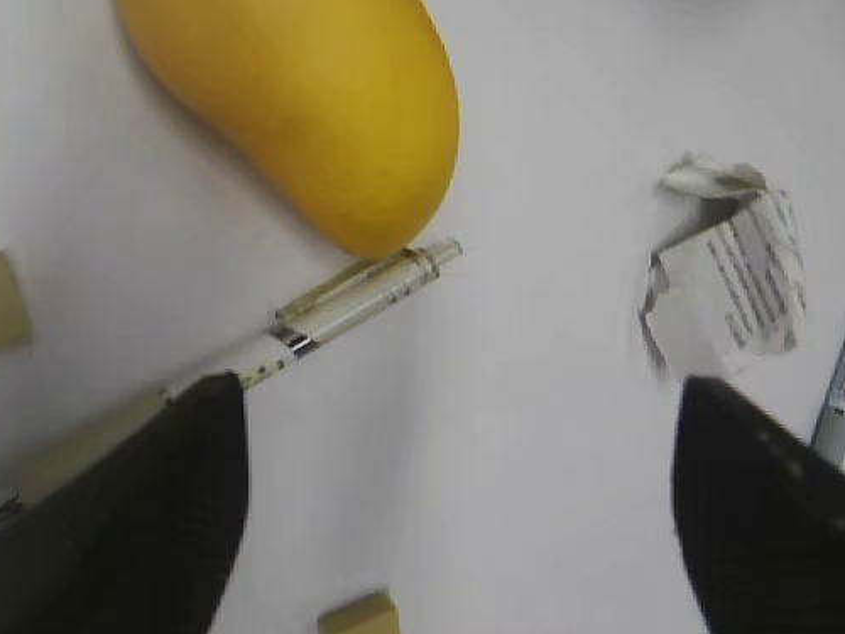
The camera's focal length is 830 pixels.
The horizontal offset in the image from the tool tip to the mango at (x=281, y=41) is 3.8 centimetres left.
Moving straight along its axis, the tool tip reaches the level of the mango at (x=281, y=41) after 8.4 centimetres.
